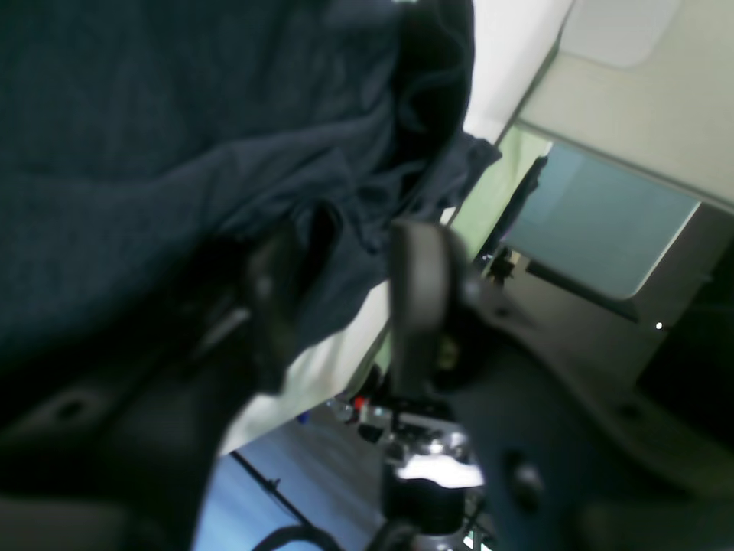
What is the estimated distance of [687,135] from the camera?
0.465 m

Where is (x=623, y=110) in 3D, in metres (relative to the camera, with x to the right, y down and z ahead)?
(0.294, -0.189, 0.488)

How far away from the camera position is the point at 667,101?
47.1 centimetres

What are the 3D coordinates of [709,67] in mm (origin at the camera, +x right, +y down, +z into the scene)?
(366, -222, 455)

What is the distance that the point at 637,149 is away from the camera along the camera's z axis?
0.484m

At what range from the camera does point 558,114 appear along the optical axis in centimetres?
51.5

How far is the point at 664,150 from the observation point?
1.557 feet

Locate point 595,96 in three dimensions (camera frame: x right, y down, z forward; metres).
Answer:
(0.268, -0.211, 0.498)

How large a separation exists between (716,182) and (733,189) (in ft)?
0.057

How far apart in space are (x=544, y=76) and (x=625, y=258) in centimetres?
105.7

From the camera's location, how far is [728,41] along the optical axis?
1.469ft

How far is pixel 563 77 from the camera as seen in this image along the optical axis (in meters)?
0.510

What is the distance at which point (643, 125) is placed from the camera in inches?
18.94

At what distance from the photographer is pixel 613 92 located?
0.491m
